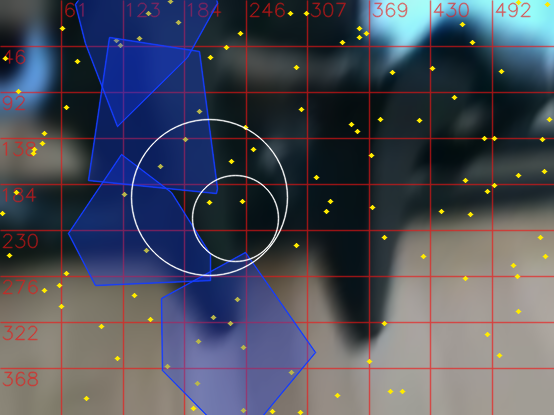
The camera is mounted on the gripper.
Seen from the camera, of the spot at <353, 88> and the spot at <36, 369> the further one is the spot at <36, 369>.
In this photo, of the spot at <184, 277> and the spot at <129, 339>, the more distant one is the spot at <129, 339>.
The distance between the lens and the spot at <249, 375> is 53.8cm.
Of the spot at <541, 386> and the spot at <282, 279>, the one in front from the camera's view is the spot at <541, 386>.
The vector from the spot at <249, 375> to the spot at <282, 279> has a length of 8.3cm.
